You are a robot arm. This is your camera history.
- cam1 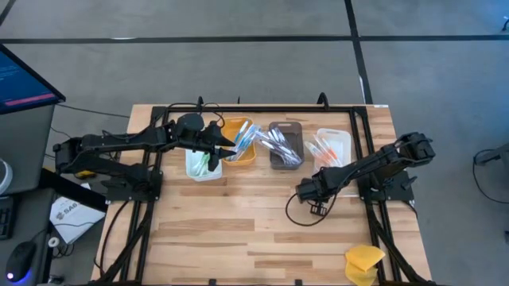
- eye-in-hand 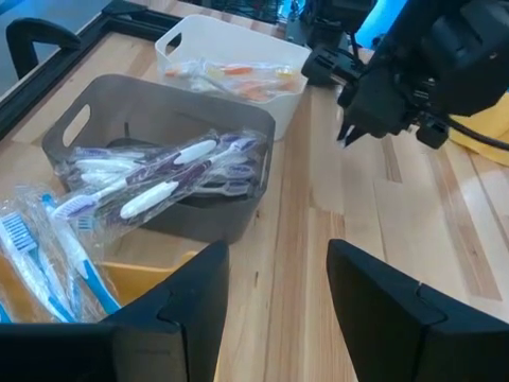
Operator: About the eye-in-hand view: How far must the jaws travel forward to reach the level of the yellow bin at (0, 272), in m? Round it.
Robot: 0.10 m
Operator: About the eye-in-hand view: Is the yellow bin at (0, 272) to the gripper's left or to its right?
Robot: left
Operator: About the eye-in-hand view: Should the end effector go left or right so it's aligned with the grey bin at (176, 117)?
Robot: left
